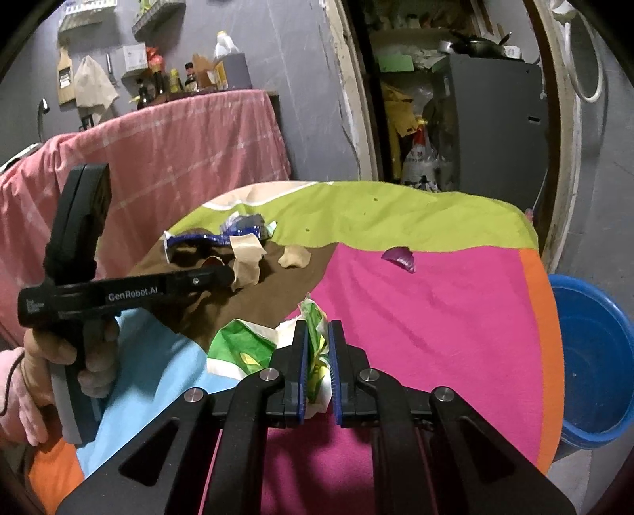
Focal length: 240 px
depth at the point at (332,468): 82 mm
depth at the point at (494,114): 646 mm
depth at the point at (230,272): 198 mm
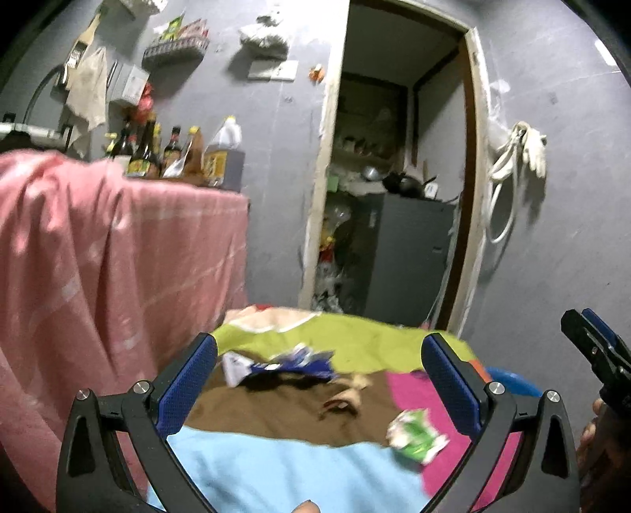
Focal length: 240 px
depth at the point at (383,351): 390 mm
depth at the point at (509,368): 690 mm
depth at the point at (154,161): 564 mm
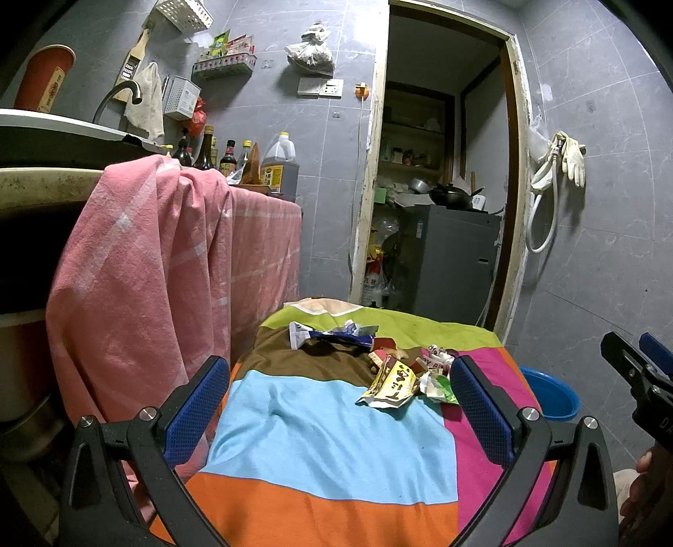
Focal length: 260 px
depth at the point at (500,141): 1228 mm
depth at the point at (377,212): 2029 mm
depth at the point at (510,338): 1007 mm
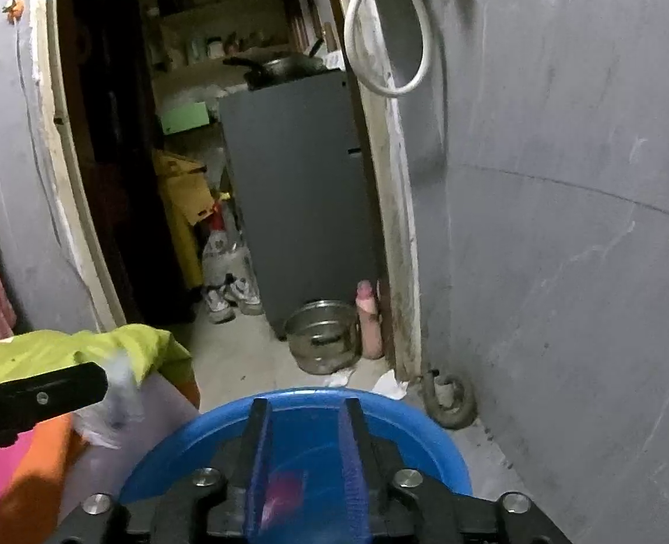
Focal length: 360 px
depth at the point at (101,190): 754 mm
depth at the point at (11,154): 538 mm
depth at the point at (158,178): 1369 mm
